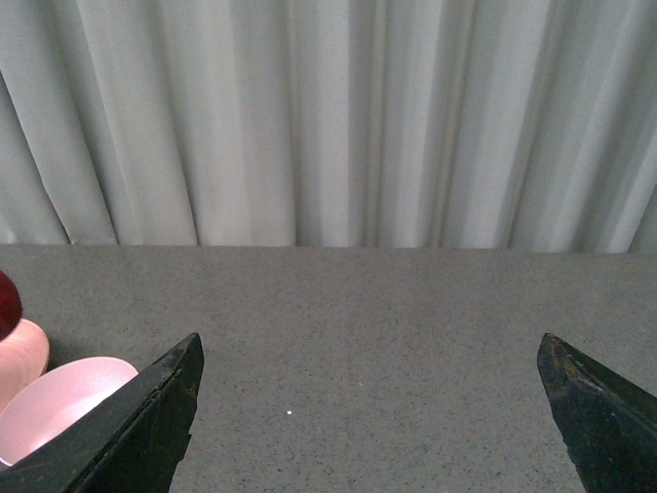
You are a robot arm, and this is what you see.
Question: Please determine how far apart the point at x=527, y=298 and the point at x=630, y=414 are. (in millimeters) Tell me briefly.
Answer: Close to 575 millimeters.

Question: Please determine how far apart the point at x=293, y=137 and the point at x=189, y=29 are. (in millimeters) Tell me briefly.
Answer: Close to 205 millimeters.

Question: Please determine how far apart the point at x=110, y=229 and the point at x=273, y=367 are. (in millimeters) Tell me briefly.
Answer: Close to 443 millimeters.

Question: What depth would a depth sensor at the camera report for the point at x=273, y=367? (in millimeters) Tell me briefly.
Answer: It's 479 millimeters away.

